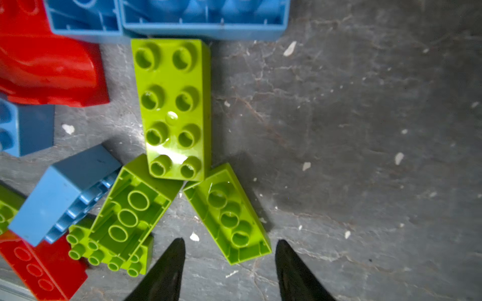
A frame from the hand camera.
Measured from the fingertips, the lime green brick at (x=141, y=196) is 0.060 meters away.
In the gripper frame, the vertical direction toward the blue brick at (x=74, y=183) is up.
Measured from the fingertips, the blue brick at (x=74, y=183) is 0.088 meters away.
